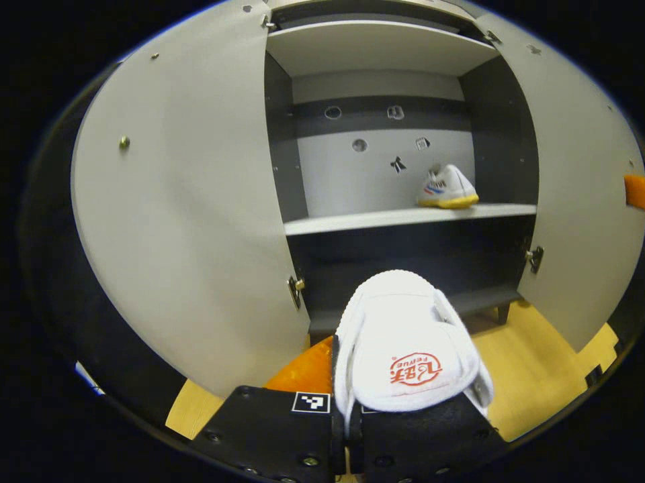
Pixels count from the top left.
> depth from camera for pixel 423,249
~532 mm.
> Pixel 274,321 and pixel 394,249: which is further from the camera?
Pixel 394,249.
> Is pixel 267,318 more remote from the camera than pixel 279,194? Write 1 for yes and 0 for no.
0
> Now find how far pixel 394,249 is from pixel 267,318.
~424 mm.
> From the camera, how far is pixel 256,315?
~199 mm.
> What distance separates pixel 423,249 from pixel 274,321?
~452 mm.
> i need the depth for pixel 336,289
~446 mm.
